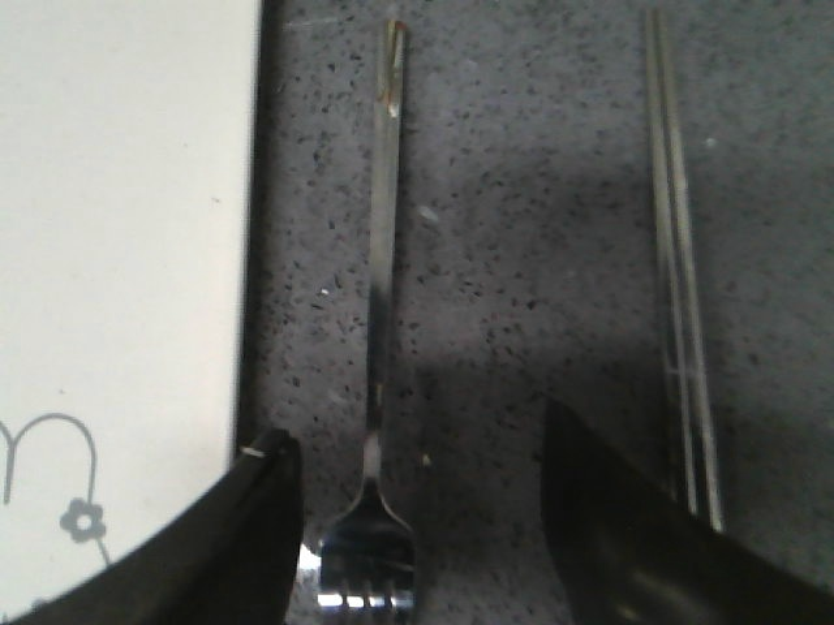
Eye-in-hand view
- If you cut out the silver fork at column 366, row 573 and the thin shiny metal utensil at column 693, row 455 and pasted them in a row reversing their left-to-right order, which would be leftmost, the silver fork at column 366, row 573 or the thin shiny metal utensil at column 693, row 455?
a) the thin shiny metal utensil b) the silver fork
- a
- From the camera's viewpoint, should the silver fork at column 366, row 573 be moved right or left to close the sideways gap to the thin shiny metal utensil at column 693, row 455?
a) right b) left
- a
